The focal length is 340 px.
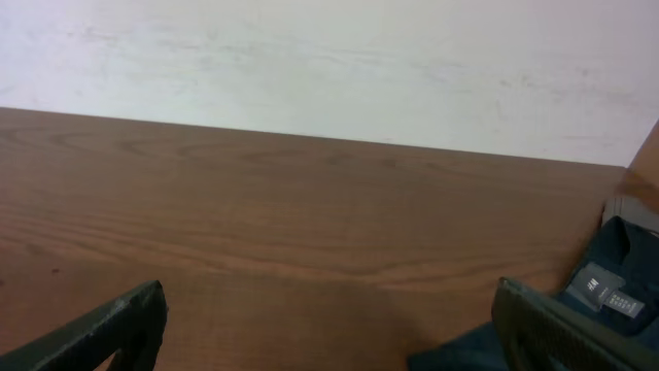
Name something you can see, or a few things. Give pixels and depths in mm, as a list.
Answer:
- grey label [603,289]: 300 mm

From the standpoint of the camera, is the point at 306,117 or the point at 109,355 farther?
the point at 306,117

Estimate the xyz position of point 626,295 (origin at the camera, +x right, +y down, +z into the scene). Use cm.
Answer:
(26.5, 9.8, 29.2)

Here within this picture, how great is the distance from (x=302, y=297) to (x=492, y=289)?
0.19 meters

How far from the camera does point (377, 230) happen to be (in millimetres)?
391

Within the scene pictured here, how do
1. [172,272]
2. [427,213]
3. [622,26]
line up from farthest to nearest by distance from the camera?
[622,26] → [427,213] → [172,272]

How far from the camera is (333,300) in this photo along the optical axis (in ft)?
0.98

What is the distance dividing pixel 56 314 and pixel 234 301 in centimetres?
13.8

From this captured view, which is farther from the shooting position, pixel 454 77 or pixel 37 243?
pixel 454 77

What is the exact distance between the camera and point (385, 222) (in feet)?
1.33

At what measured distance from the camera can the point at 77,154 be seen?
484 mm

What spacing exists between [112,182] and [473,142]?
567 millimetres

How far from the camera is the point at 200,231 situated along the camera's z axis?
1.192ft

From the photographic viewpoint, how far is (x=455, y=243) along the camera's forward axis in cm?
38.2

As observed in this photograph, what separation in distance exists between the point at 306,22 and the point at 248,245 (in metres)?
0.35

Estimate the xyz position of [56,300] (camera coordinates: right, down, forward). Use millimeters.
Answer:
(-224, 97, 274)

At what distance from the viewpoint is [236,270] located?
0.32m

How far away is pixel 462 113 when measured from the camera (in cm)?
57.0
